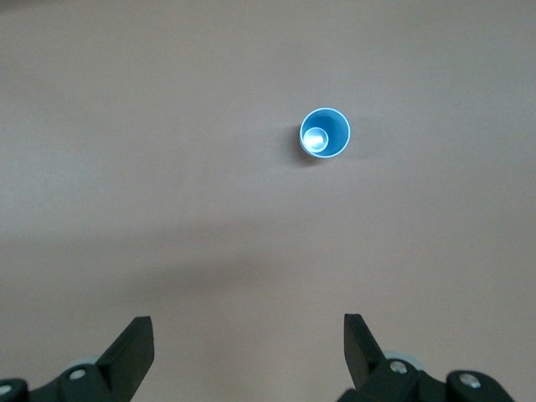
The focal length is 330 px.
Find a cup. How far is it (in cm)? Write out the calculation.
Position in the image: (324, 130)
Edge pixels: (325, 108), (325, 157)
Size in pixels = 157 - 108 = 49 px
Actual size: about 8.6 cm
Distance = focal length * actual size / size in pixels = 330 * 8.6 / 49 = 57.9 cm
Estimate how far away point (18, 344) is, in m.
0.66
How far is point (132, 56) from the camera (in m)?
0.60
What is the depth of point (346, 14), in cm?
59.1
